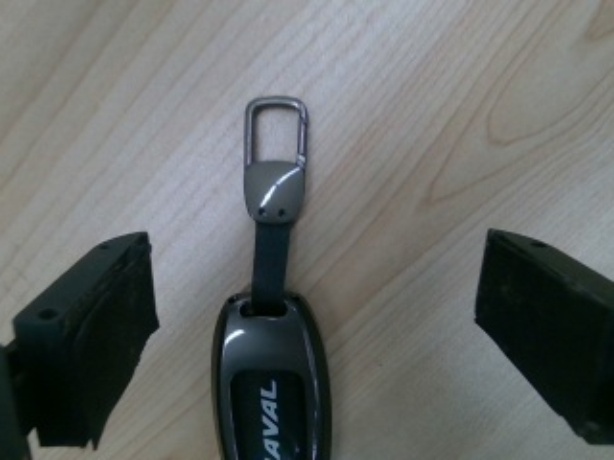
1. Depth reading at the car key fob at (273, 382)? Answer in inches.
5.5 inches
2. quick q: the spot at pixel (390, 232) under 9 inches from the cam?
yep
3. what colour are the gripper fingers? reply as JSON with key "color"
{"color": "black"}
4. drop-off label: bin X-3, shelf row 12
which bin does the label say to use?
bin X-3
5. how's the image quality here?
dim and slightly soft/grainy
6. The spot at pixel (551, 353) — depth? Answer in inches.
3.1 inches
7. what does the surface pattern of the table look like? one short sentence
It has a light wood grain with streaks running diagonally.
